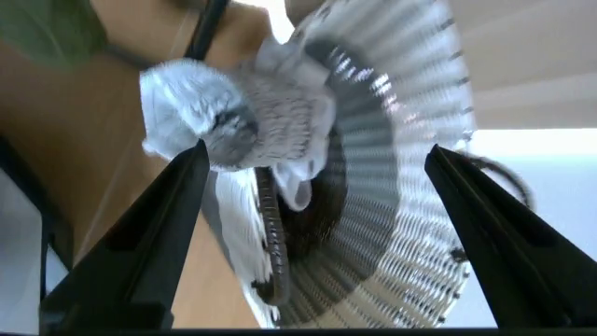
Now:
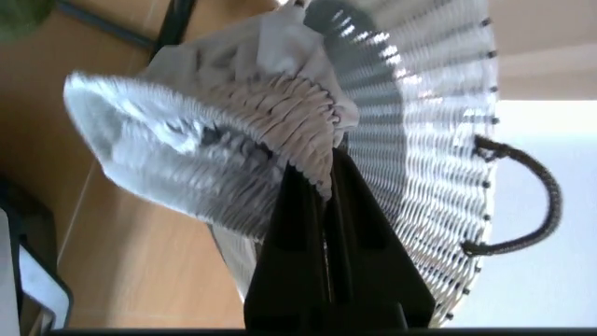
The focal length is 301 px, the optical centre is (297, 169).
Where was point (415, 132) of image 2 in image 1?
[404, 152]
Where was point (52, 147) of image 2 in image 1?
[76, 164]
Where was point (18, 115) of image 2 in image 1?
[50, 134]
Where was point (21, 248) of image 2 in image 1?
[49, 247]
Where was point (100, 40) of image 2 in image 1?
[126, 71]
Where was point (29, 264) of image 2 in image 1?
[53, 264]
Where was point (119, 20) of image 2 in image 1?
[145, 54]
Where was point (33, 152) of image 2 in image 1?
[59, 168]
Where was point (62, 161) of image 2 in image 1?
[83, 177]
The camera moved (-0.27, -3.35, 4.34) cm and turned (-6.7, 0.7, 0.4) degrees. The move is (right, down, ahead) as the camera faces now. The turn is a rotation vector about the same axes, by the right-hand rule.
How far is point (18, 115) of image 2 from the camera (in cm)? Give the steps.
Match in image 1: (50, 134)
Lens distortion: too large to triangulate
Depth by eye ≈ 48.6 cm
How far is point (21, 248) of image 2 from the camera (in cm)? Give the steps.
Match in image 1: (49, 247)
Lens distortion: too large to triangulate
Depth by eye ≈ 34.7 cm
